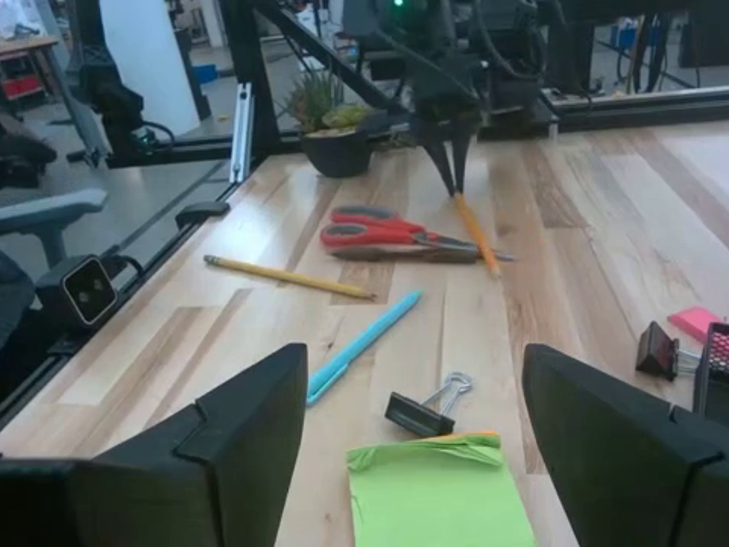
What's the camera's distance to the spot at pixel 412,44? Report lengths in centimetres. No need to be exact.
about 46 cm
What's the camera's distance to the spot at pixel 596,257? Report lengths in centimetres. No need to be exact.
about 39 cm
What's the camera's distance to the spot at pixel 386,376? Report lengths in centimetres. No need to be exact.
about 31 cm
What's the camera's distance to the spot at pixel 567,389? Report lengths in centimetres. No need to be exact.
about 9 cm
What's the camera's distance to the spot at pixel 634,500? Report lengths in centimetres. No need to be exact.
about 7 cm
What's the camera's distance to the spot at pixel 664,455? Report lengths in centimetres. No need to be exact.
about 6 cm
